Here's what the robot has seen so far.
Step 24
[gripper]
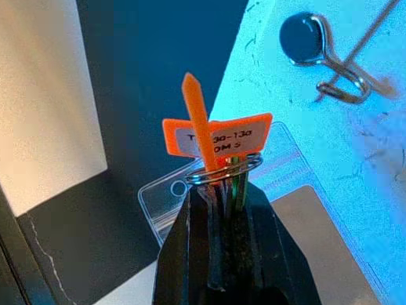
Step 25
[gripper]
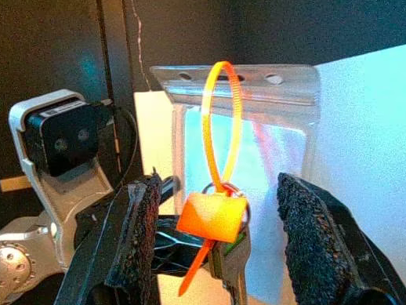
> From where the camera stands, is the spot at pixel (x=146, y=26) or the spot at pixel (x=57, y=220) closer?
spot at pixel (x=57, y=220)
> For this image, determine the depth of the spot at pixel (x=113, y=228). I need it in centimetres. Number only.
7.9
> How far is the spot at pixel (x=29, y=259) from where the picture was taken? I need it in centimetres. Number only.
25.8
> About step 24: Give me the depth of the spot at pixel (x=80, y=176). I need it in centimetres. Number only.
82.9
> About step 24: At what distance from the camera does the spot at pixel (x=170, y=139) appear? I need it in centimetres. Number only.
9.9
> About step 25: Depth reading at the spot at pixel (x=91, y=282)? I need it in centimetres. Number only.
6.6
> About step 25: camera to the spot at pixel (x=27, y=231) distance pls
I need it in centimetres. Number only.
25.8
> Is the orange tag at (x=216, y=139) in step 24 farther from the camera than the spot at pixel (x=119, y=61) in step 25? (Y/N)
N.
